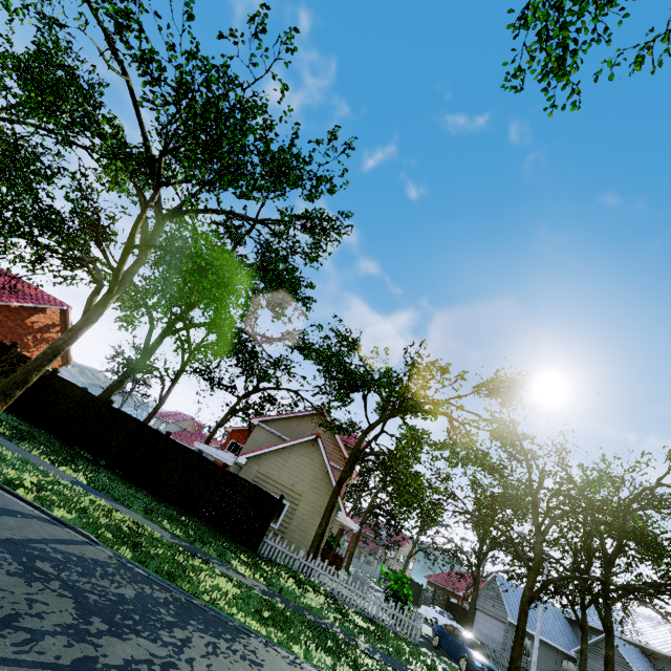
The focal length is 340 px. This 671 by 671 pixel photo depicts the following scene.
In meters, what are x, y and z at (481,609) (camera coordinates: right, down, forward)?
(15.34, 28.75, 35.19)

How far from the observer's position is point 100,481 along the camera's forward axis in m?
12.1

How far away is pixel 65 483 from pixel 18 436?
4.06 m

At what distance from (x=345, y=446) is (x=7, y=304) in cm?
2452

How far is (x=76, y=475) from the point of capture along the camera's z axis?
10984 mm

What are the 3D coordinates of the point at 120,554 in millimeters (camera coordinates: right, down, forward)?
(-4668, 4737, 7270)

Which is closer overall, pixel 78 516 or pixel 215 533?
pixel 78 516

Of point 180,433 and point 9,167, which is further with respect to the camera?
point 180,433

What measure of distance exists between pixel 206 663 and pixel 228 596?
11.5 feet

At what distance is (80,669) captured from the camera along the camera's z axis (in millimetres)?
3545

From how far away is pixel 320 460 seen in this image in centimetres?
2030

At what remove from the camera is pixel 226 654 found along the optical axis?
5.52 metres

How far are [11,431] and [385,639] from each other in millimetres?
15467

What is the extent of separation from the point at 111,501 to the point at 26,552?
6.05m

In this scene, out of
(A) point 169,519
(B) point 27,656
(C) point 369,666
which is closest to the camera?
(B) point 27,656

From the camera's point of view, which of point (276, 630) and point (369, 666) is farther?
point (369, 666)

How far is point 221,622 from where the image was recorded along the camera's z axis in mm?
6703

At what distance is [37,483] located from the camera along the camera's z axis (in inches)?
334

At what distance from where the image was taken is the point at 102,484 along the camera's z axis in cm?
1191

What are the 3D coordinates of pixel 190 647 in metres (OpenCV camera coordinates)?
(-2.22, 4.77, 5.13)

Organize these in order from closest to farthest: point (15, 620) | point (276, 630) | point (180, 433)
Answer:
1. point (15, 620)
2. point (276, 630)
3. point (180, 433)

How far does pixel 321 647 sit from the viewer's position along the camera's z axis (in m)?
8.08

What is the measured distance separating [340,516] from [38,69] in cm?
3537
